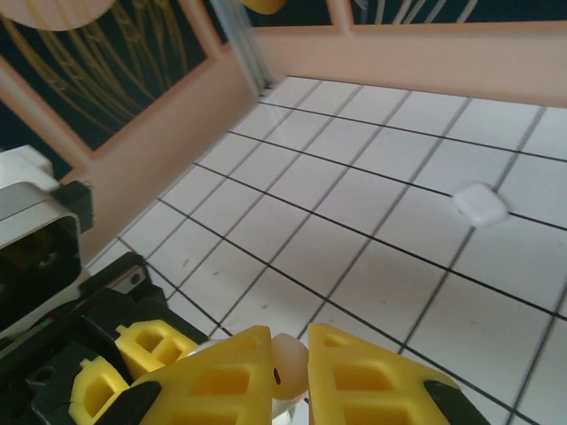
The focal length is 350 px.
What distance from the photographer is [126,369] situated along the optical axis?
0.148m

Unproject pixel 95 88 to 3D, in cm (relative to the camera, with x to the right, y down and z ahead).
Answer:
(-32.6, -22.2, 60.2)

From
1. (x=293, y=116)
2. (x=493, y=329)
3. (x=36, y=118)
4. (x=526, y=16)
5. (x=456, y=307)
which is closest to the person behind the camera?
(x=493, y=329)

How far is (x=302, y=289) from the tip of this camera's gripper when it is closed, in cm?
34.7

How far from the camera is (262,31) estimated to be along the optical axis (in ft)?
2.436

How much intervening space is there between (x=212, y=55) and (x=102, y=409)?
0.749 m

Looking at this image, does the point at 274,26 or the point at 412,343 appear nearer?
the point at 412,343

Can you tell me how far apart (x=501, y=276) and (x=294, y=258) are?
0.781 feet

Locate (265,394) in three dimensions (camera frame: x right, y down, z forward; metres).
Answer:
(-0.003, 0.031, 0.061)

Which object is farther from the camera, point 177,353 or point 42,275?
point 177,353

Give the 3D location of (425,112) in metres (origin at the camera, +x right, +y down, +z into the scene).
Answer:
(0.230, -0.168, 0.561)

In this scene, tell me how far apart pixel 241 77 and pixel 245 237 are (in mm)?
460

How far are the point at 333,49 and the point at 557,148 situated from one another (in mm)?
406

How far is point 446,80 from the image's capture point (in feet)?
1.837

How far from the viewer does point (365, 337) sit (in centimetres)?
37.1

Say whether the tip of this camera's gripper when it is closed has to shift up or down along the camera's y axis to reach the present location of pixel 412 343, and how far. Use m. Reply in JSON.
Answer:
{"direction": "down", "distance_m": 0.094}

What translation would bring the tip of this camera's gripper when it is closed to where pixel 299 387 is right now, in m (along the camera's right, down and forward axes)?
(0.002, 0.008, -0.008)

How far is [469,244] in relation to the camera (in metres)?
0.396

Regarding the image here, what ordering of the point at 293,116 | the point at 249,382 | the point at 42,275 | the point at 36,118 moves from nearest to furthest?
the point at 249,382 < the point at 42,275 < the point at 36,118 < the point at 293,116

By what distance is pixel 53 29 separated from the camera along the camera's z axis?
53.6cm

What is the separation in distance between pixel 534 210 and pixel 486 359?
186 millimetres

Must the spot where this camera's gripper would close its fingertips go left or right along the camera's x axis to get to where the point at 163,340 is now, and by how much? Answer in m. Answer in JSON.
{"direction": "left", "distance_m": 0.053}

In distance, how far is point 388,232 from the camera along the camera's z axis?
44.5 cm

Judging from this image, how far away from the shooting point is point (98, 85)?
605 mm

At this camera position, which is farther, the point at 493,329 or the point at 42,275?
the point at 493,329

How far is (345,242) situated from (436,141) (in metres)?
0.212

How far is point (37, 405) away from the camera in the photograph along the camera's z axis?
0.122 meters
